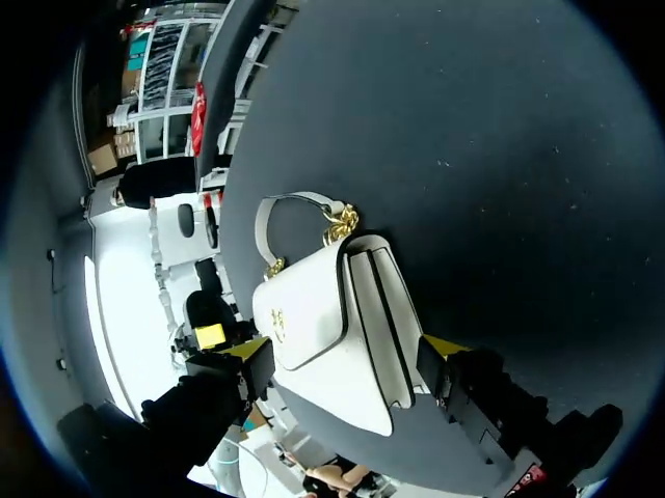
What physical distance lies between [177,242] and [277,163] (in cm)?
306.1

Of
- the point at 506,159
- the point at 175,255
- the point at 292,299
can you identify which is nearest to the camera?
the point at 506,159

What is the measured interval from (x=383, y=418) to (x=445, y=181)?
14.4cm

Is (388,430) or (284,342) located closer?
(388,430)

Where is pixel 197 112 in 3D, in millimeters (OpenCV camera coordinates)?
(-691, -683, 691)

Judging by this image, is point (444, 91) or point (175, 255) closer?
point (444, 91)

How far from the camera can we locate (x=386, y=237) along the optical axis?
15.0cm

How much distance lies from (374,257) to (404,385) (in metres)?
0.084

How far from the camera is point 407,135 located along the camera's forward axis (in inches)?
4.65

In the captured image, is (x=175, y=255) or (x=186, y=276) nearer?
(x=186, y=276)

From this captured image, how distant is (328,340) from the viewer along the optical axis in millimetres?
122

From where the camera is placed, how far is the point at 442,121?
0.326 feet

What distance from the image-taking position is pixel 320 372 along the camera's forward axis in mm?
147

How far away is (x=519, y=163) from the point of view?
0.075 meters

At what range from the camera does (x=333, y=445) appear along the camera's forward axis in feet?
1.182

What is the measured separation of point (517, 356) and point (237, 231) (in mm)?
486

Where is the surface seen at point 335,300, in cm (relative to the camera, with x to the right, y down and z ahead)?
(-0.5, 2.3, 11.6)

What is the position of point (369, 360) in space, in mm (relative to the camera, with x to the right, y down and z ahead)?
(13, 55, 107)

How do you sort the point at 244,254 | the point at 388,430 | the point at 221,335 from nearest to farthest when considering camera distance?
the point at 388,430 → the point at 221,335 → the point at 244,254

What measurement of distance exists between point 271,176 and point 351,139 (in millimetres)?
149

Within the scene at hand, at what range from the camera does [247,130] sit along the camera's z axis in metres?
0.305

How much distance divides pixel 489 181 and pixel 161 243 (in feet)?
10.912

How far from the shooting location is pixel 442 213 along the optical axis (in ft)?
0.380
